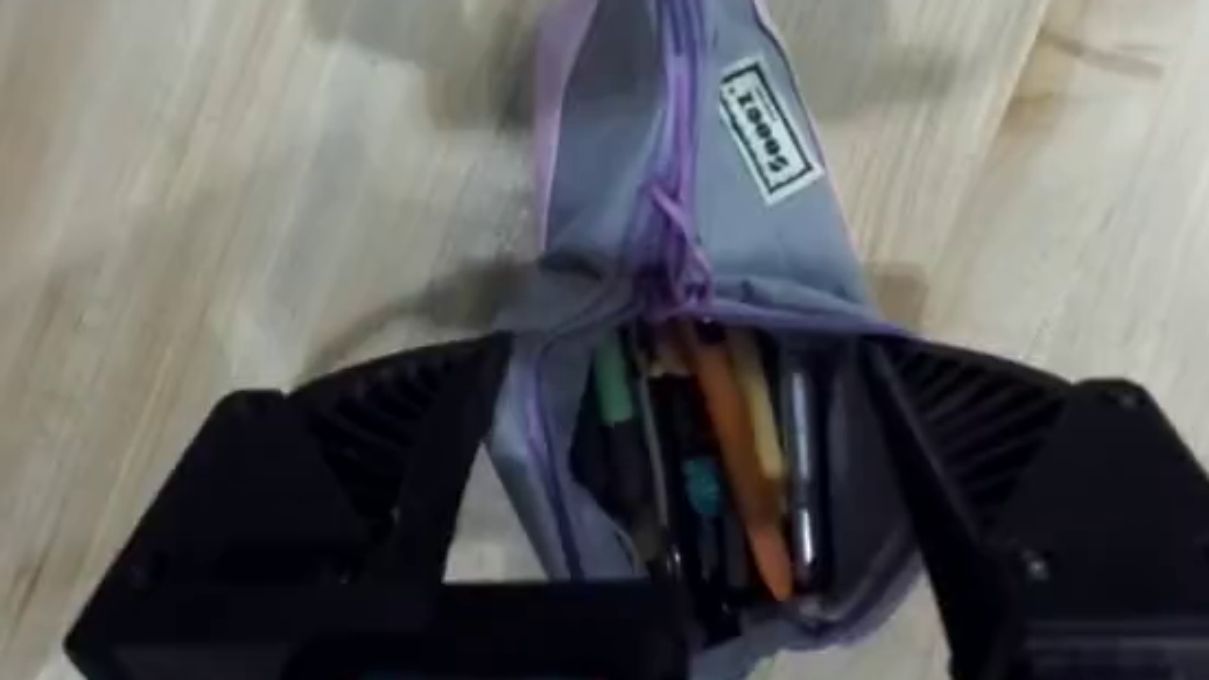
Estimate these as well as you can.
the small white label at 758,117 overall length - 4.0 cm
